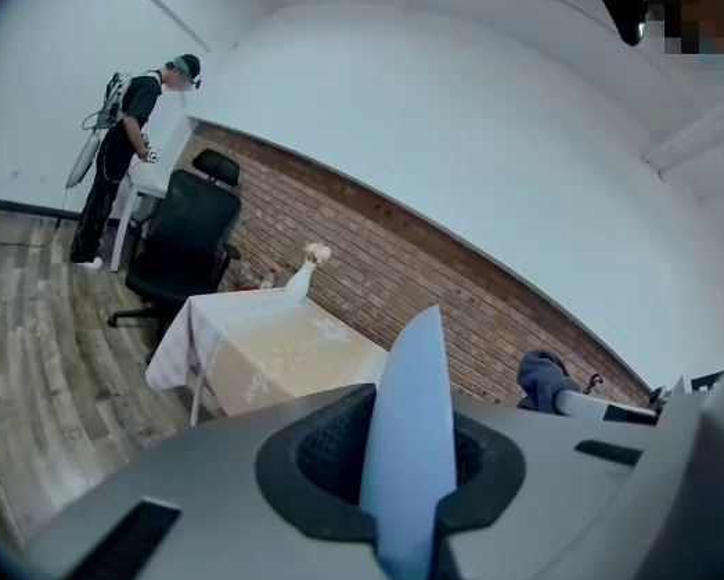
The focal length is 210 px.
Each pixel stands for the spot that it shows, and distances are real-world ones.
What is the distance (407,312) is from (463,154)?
36.76 inches

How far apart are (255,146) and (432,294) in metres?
1.78

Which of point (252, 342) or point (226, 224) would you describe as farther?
point (226, 224)

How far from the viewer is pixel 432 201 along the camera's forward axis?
0.98m

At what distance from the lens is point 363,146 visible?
1.06m

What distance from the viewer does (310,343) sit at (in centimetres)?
75.4

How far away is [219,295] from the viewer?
0.68 metres

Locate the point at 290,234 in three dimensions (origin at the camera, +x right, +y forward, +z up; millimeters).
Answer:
(-483, 1347, 367)

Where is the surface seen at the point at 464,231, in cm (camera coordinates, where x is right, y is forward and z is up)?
(50.9, 94.7, 29.2)

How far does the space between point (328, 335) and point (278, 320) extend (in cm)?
22.3

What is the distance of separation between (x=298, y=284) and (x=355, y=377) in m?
0.52

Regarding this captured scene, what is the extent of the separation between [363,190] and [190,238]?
1237 millimetres

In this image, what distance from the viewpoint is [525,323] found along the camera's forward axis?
100.0 centimetres

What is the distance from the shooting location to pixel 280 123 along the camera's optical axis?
1200 mm

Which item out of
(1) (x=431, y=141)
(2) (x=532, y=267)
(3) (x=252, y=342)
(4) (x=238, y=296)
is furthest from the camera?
(1) (x=431, y=141)

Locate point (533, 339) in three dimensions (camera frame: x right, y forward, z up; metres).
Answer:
(1.005, 0.988, -0.305)

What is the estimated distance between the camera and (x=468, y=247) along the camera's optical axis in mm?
990

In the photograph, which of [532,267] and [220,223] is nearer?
[532,267]

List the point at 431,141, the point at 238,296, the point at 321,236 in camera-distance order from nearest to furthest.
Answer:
the point at 238,296, the point at 431,141, the point at 321,236

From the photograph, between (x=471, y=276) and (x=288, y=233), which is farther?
(x=288, y=233)

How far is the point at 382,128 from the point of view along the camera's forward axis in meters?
1.02

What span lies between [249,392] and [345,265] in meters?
0.88

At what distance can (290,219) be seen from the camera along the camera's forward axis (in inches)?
52.96
